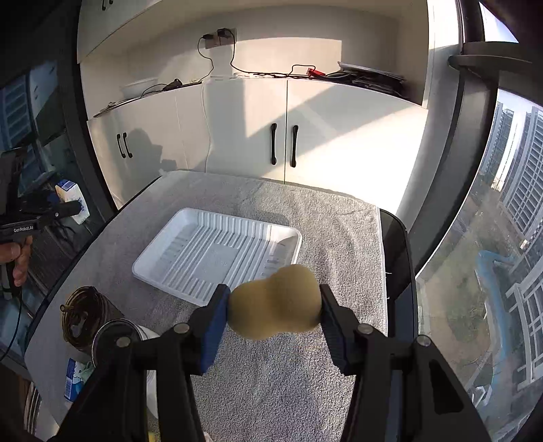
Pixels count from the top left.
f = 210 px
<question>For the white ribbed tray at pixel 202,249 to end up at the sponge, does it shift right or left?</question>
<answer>Right</answer>
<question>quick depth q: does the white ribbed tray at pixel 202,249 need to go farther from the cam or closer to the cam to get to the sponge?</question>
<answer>Closer</answer>
